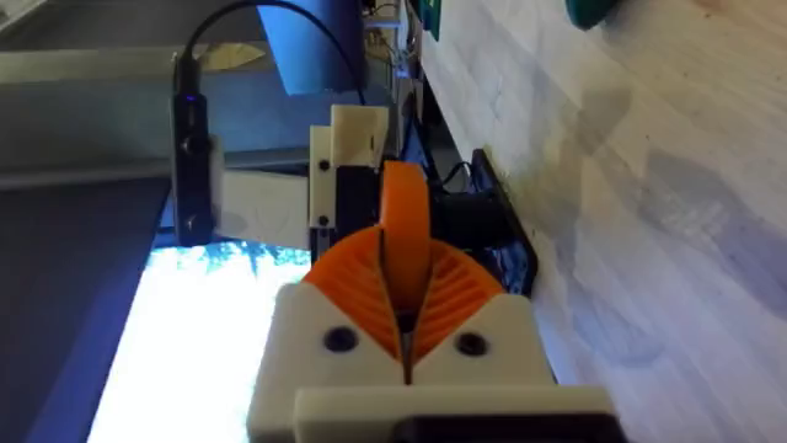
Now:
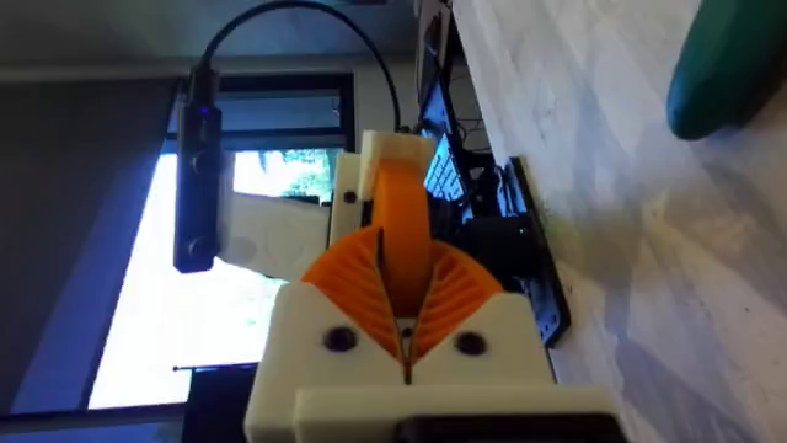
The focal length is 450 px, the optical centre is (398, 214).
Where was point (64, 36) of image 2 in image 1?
[64, 141]
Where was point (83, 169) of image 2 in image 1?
[69, 264]
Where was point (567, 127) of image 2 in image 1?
[514, 96]
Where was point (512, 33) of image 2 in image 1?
[466, 51]
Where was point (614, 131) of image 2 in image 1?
[546, 73]
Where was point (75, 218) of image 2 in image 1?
[57, 314]
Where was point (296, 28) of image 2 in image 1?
[284, 124]
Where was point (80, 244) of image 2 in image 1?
[60, 340]
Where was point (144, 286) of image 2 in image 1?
[124, 380]
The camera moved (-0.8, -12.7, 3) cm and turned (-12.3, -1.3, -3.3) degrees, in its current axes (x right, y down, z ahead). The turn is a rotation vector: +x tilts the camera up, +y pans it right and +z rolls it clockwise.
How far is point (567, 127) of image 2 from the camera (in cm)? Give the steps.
Same point in image 1: (514, 96)
Lens distortion: small
Corrected for the turn = (514, 96) rotated by (12.3, 1.3, 3.3) degrees = (545, -8)
Disparity in y = -8 - 127 = -135 px
Pixels from centre = -8 - 214 = -222 px
Depth = (focal length * move down - pixels from centre * move ahead) / disparity = (450 * (-12.7) - (-222) * 3) / (-135) = (-5715 - (-666)) / (-135) = -5049 / (-135) = 37.4 cm
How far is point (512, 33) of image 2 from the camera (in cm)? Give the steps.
Same point in image 1: (466, 51)
Lens distortion: small
Corrected for the turn = (466, 51) rotated by (12.3, 1.3, 3.3) degrees = (498, -65)
Disparity in y = -65 - 33 = -98 px
Pixels from centre = -65 - 214 = -279 px
Depth = (focal length * move down - pixels from centre * move ahead) / disparity = (450 * (-12.7) - (-279) * 3) / (-98) = (-5715 - (-837)) / (-98) = -4878 / (-98) = 49.8 cm
